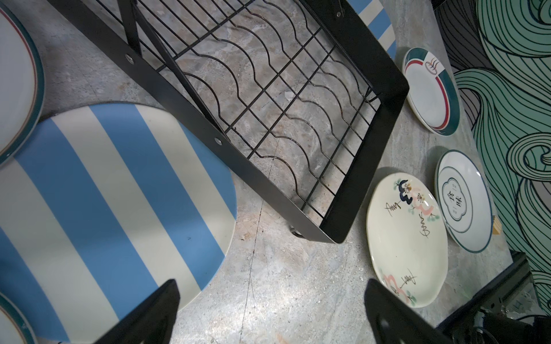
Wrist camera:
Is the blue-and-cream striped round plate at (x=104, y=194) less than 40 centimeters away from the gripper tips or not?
yes

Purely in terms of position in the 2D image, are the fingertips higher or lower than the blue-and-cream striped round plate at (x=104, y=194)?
lower

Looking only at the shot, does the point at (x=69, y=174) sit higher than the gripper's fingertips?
yes

